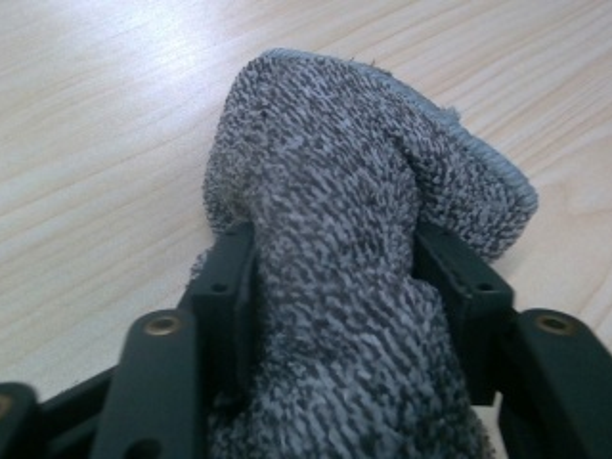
Operator: Work out how far the spot at pixel (580,241) is from the camera's viewpoint. Report lengths in metres. Format: JSON
Robot: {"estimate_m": 0.144}
Operator: Estimate the real-world distance between the cloth at (349,249) and the spot at pixel (41,381). Report lengths in metres. Format: JSON
Robot: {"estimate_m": 0.094}
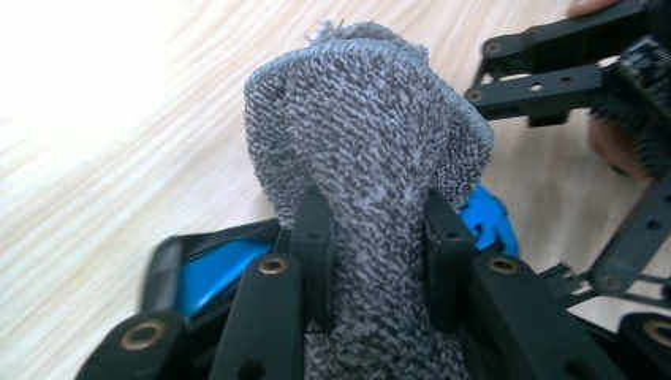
Operator: Work out how far the spot at pixel (26,205) is from the camera's viewpoint. Report lengths in metres. Format: JSON
Robot: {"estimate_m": 0.143}
Operator: Estimate the real-world distance between the grey cloth at (372,143) and the spot at pixel (26,205). Report lengths in metres. Format: JSON
Robot: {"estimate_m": 0.152}
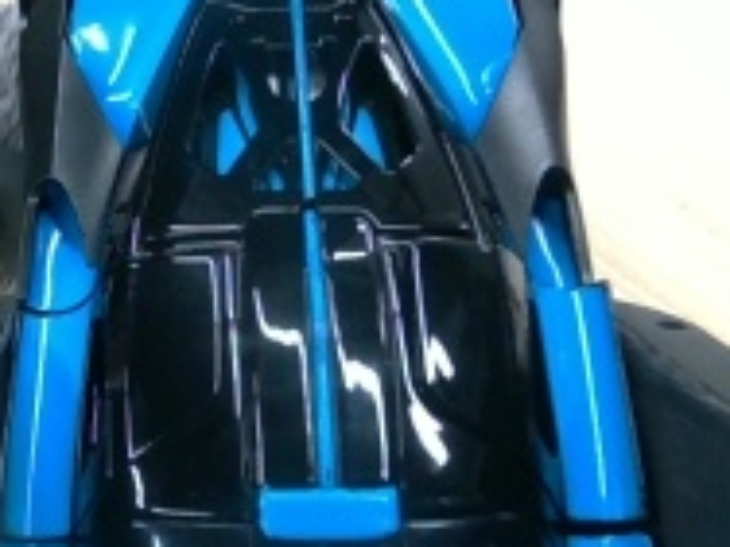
Operator: Work out how far the blue-and-black toy car at (304,347) is from the camera's viewpoint. Report lengths in metres. Format: JSON
Robot: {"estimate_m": 0.081}
Operator: Estimate the real-world distance between the spot at pixel (347,374) and the blue-and-black toy car at (304,347). Report lengths in metres. Format: JSON
Robot: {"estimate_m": 0.005}
